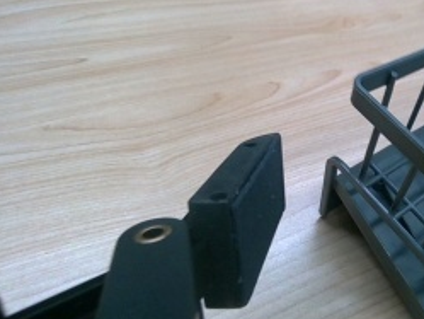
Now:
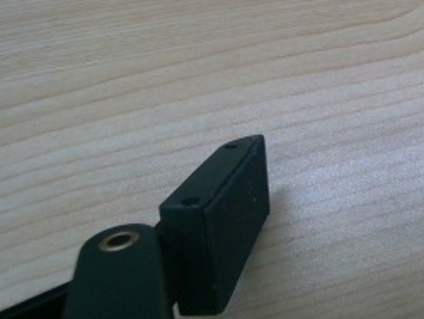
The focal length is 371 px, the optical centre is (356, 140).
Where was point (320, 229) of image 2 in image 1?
out of view
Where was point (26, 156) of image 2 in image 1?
out of view
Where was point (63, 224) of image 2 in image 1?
out of view
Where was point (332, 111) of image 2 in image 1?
out of view
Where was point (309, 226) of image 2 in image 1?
out of view
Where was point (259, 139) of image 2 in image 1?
on the gripper
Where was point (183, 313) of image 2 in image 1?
on the gripper
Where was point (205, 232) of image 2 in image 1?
on the gripper
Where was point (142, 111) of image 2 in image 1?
out of view
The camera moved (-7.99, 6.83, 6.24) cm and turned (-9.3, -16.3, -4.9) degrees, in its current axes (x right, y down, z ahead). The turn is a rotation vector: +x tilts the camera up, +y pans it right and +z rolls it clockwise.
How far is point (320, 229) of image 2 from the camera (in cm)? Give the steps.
Same point in image 1: out of view, so can't triangulate
Depth by eye ≈ 10.7 cm
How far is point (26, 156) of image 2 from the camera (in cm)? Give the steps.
Same point in image 1: out of view, so can't triangulate
Depth by eye ≈ 11.6 cm
